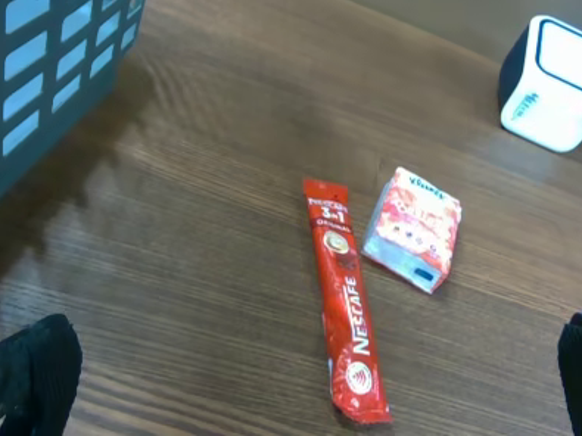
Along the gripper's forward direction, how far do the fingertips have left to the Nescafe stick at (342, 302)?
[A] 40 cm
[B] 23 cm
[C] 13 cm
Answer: [C] 13 cm
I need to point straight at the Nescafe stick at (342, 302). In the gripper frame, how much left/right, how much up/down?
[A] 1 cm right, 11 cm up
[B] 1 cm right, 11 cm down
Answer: [B] 1 cm right, 11 cm down
